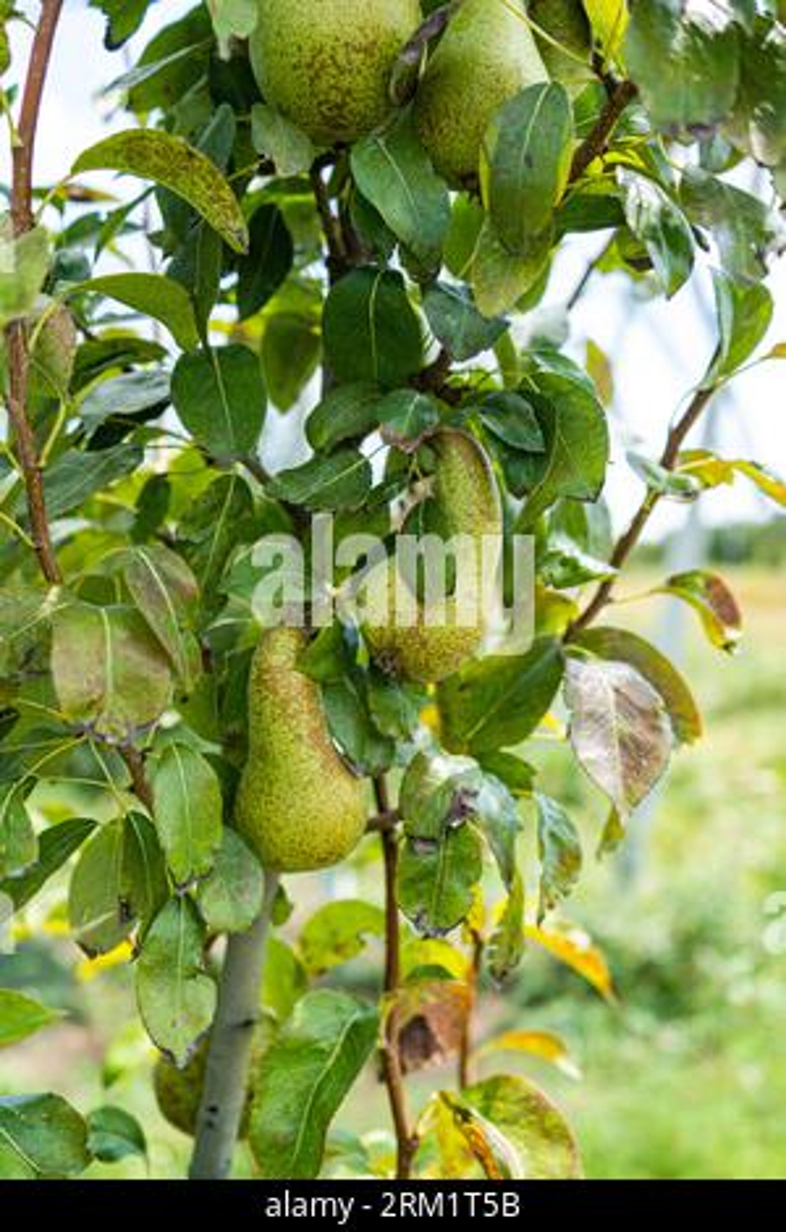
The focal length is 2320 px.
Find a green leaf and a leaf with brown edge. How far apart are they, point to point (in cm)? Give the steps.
Green leaf: pixel (307, 1081), depth ≈ 118.9 cm
Leaf with brown edge: pixel (617, 730), depth ≈ 109.5 cm
Gap in the image plane ≈ 23.8 cm
Depth gap = 118.9 - 109.5 = 9.4 cm
Distance = √(gap in the image plane² + depth gap²) = √(23.8² + 9.4²) = 25.6 cm
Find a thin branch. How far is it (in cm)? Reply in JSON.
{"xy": [391, 986], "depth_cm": 127.4}
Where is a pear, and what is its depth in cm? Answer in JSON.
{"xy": [417, 619], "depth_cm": 104.8}
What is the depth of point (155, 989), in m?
1.06
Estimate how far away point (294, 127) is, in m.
1.04
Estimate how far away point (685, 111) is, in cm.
91.8
